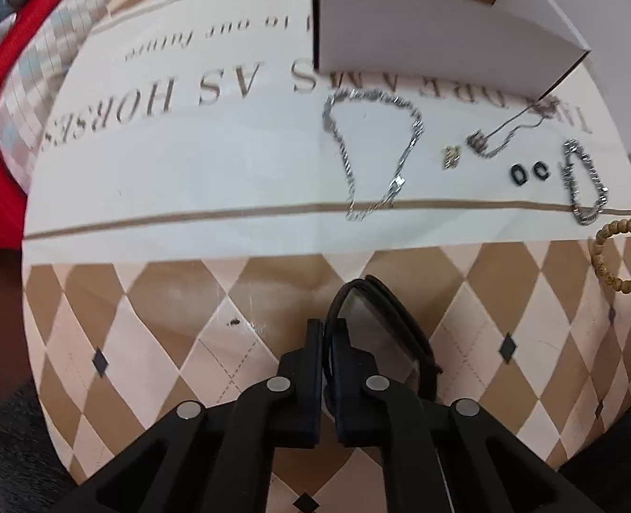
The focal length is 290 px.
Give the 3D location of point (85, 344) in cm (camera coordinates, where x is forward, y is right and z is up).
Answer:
(13.1, -14.3, -5.5)

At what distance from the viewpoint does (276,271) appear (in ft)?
0.451

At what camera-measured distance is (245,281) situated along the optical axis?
0.449 ft

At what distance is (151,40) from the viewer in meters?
0.160

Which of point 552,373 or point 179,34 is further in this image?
point 179,34

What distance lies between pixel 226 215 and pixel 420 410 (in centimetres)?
12.1

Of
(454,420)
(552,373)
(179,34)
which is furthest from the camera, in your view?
(179,34)

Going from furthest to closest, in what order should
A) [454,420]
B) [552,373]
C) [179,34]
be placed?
1. [179,34]
2. [552,373]
3. [454,420]

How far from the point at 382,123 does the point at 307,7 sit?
0.414 ft

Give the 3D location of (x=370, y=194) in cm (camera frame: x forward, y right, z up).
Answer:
(14.2, 2.8, 3.2)

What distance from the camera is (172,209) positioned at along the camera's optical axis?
0.142m

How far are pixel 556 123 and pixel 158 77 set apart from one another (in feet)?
1.001

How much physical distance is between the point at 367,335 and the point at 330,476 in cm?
8.4

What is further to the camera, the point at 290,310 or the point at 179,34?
the point at 179,34

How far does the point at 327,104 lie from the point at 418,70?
66 mm

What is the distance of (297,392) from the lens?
80 mm

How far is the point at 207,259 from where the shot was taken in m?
0.138

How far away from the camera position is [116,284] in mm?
136

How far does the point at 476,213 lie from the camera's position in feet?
0.464

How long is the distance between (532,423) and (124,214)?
28.6 centimetres

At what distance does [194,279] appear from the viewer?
13.7 cm

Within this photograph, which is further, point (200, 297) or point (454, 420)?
point (200, 297)

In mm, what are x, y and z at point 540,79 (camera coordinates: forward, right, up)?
(128, 158, 125)
